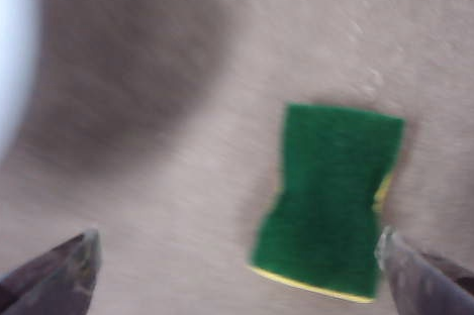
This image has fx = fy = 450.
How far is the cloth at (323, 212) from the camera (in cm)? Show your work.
Actual span ≈ 10.1 cm
Edges: (310, 289), (342, 107)
Span in the image = √((342 - 310)² + (289 - 107)²) = 185 px
Distance from the camera = focal length · actual span / span in the image = 450 · 10.1 / 185 = 24.6 cm
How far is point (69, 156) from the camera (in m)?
0.321
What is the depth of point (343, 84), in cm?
30.1
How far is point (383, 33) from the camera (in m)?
0.306
